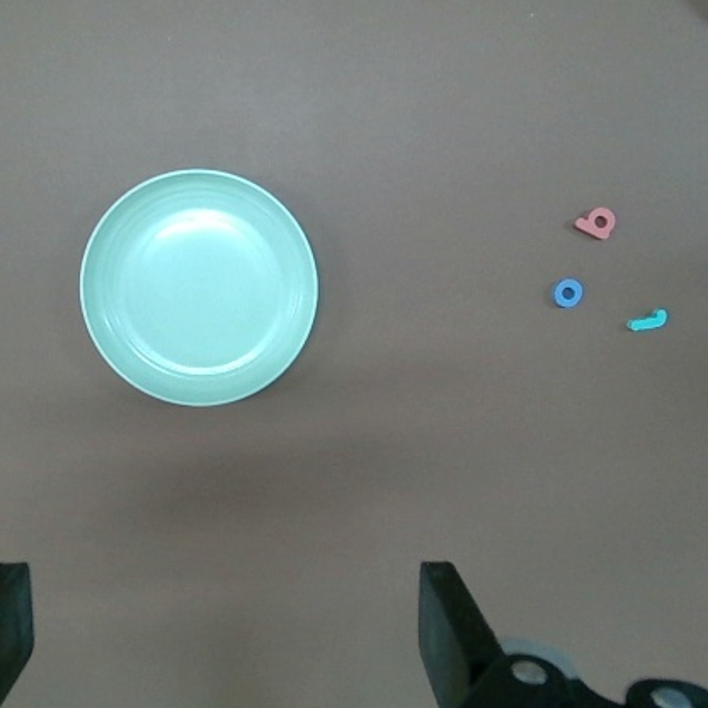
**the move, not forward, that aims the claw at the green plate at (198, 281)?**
5.1 centimeters to the left / 6.6 centimeters up

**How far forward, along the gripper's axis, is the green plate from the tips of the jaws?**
roughly 41.1 centimeters

